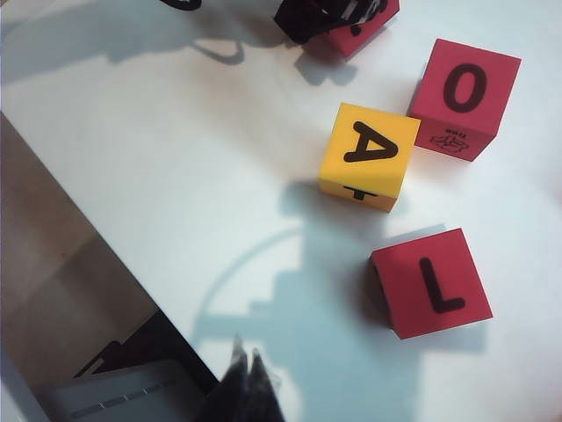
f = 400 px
[request] How far is the yellow block at pixel column 371, row 141 from my fingertips? A rough figure will do.
[reply] 18 cm
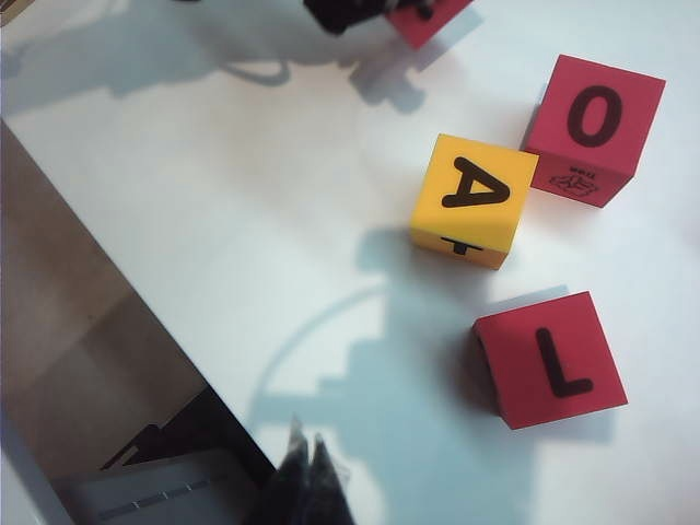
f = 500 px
[request] How far is the red cube at pixel column 417, row 30 from my fingertips? A rough figure will do.
[reply] 24 cm
